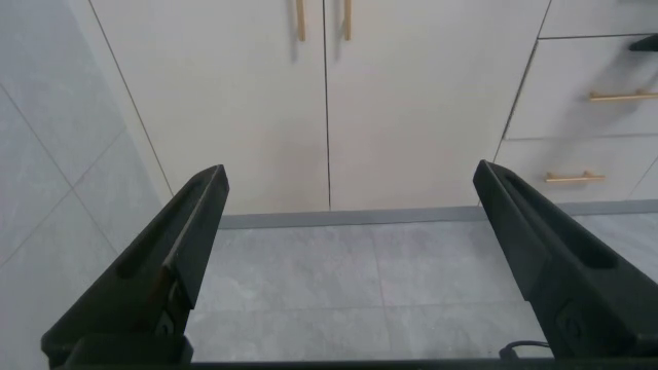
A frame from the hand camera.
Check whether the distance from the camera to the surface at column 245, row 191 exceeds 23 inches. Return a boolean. true
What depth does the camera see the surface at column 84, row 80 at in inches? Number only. 22.3
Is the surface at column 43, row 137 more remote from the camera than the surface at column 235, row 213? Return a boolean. false
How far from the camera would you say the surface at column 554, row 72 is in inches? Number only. 24.7
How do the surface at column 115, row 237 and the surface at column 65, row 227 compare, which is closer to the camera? surface at column 65, row 227
